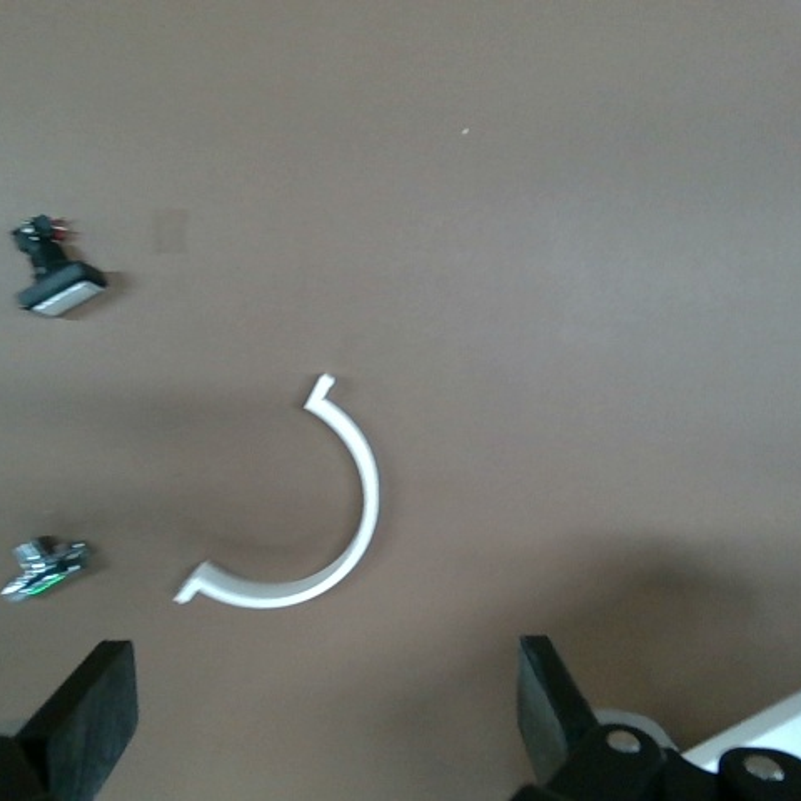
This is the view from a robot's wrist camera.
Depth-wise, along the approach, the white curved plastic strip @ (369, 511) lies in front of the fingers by thirty centimetres.
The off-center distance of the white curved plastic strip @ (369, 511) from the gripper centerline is one centimetre to the right.
